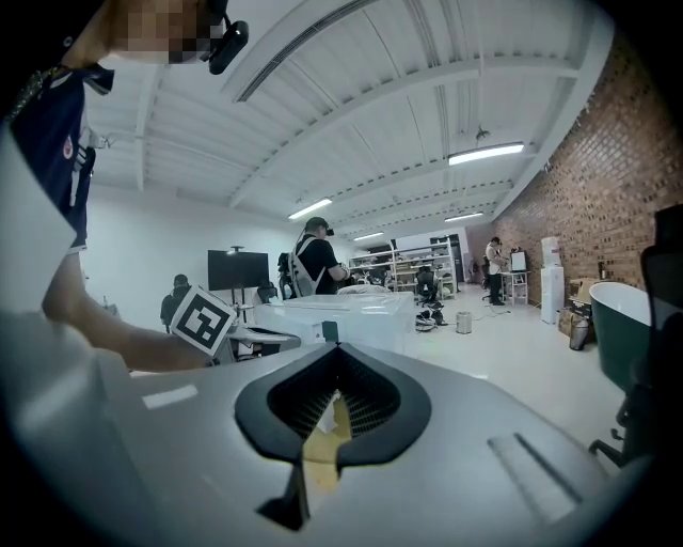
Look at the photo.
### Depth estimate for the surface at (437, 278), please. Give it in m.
4.361 meters

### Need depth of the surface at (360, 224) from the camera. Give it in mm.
5036 millimeters

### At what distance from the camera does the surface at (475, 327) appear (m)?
2.261 meters

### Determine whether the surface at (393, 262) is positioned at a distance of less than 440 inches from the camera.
yes

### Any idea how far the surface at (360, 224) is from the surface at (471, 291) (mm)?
4743 millimeters

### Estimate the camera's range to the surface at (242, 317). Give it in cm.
296.1 centimeters

